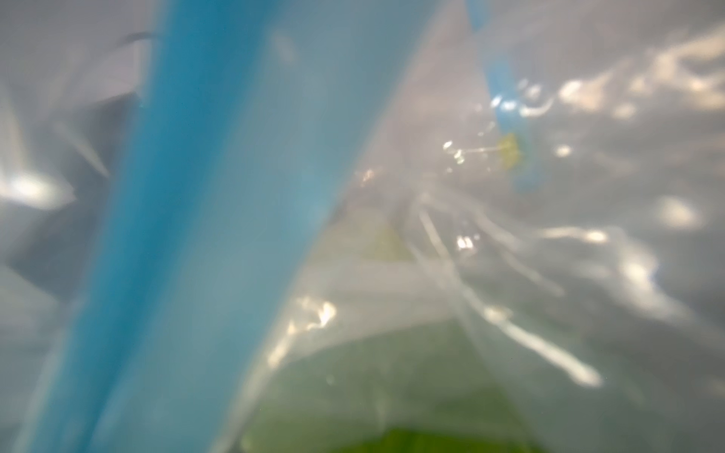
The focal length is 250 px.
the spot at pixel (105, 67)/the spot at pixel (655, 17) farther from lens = spot at pixel (105, 67)
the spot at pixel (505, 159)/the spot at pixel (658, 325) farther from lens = spot at pixel (505, 159)
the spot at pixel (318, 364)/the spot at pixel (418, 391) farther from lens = spot at pixel (318, 364)
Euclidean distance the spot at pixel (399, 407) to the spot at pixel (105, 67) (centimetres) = 58.0
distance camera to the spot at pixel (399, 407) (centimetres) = 6.7
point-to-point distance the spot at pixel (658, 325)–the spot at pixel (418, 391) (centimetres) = 7.7
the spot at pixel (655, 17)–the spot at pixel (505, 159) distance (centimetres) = 5.8
